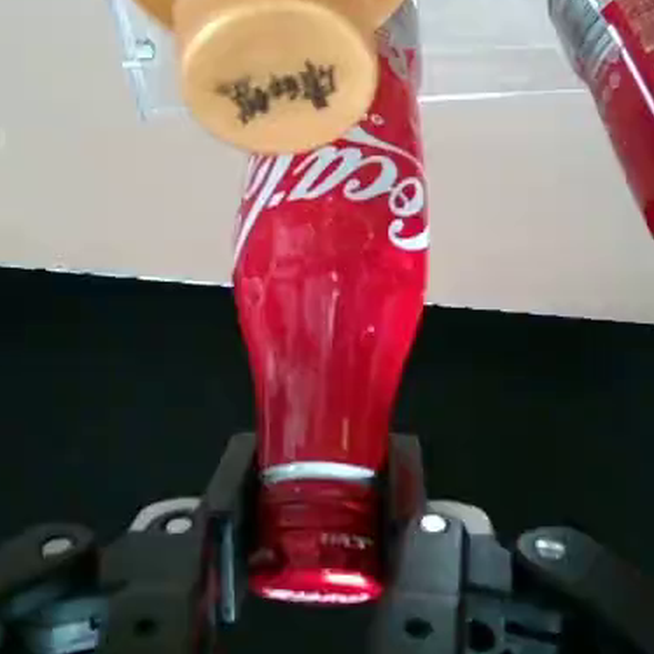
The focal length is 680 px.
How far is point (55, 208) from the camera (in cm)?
55.1
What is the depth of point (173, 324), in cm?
63.5
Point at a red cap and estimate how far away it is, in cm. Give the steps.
Pixel: (315, 555)
Opposite edges: (316, 481), (316, 604)
Apparent span = 604 - 481 = 123 px
Physical span ≈ 2.1 cm
Depth = focal length · physical span / apparent span = 680 · 2.1 / 123 = 11.6 cm
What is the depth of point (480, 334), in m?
0.756
